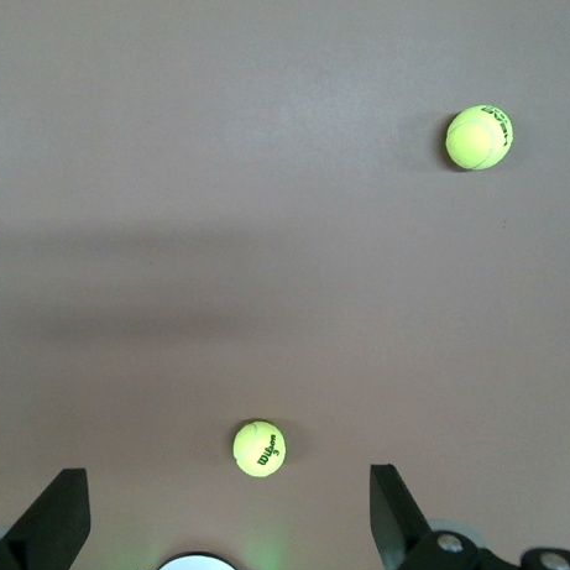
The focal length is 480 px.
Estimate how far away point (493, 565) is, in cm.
10.3
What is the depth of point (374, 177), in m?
0.563
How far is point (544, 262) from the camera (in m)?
0.589
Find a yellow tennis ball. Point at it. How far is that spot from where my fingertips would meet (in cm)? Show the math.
Where the fingertips would meet: at (229, 472), depth ≈ 16.4 cm
Yellow tennis ball: at (479, 136), depth ≈ 49.8 cm
Ahead = object depth - fingertip depth = 49.8 - 16.4 = 33.4 cm
Right of the fingertips ≈ 23.9 cm
Down from the fingertips ≈ -23.0 cm
Straight-line distance = sqrt(ahead^2 + right^2 + down^2) = sqrt(33.4^2 + 23.9^2 + (-23.0)^2) = 47.1 cm
